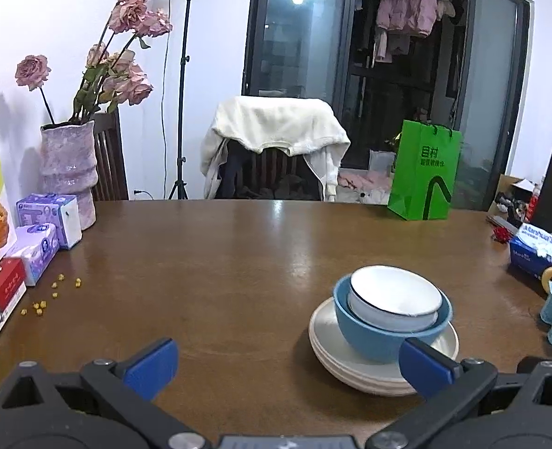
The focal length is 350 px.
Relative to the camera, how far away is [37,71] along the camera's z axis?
1.595ft

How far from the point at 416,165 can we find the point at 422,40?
378.7 cm

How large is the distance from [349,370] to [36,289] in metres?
0.52

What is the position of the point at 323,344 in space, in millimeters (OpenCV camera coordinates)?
(59, 147, 409)

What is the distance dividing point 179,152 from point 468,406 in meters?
2.00

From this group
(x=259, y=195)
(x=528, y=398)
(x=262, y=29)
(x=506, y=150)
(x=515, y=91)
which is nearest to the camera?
(x=528, y=398)

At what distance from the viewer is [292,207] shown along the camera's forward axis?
0.93 meters

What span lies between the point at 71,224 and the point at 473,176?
3079 mm

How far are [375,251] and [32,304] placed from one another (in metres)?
0.67

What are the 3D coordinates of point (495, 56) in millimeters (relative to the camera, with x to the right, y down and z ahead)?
(1814, -1462, 2252)

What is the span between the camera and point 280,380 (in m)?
0.39

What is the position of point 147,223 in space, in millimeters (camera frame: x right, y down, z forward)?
(-296, -6, 768)

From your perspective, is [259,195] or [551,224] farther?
[259,195]

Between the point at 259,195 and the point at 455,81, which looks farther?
the point at 455,81

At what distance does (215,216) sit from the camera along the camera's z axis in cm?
83.3

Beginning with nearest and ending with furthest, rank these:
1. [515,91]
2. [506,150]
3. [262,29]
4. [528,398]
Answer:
[528,398], [262,29], [515,91], [506,150]

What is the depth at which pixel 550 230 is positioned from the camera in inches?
26.79

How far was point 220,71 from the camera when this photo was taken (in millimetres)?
1927

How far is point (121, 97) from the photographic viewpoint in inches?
23.37

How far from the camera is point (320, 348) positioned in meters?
0.39

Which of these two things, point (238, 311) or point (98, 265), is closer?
point (238, 311)

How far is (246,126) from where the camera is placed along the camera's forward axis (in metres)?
1.54

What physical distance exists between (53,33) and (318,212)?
855mm
